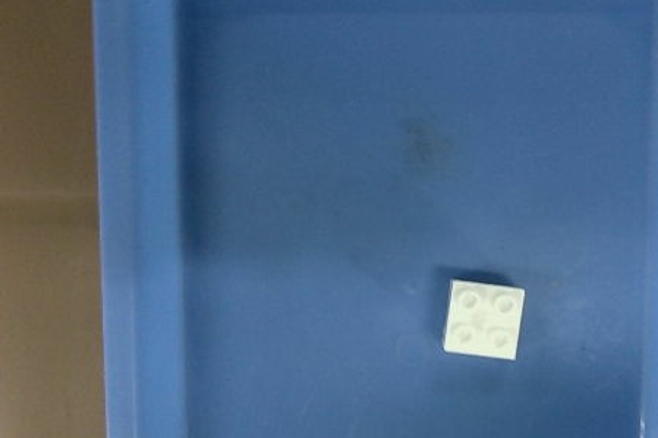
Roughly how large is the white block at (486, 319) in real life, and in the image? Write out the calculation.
Real size ~ 3.2 cm
Endpoints: (448, 315), (519, 324)
Size in pixels = sqrt((519 - 448)**2 + (324 - 315)**2) = 72 px
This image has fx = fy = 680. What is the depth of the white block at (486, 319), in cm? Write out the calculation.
Distance = focal length * real size / size in pixels = 680 * 3.2 / 72 = 30.2 cm
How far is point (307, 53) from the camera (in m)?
0.31
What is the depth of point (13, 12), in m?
0.31
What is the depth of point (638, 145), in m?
0.31
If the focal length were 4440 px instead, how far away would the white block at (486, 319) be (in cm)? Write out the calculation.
Distance = focal length * real size / size in pixels = 4440 * 3.2 / 72 = 197.3 cm
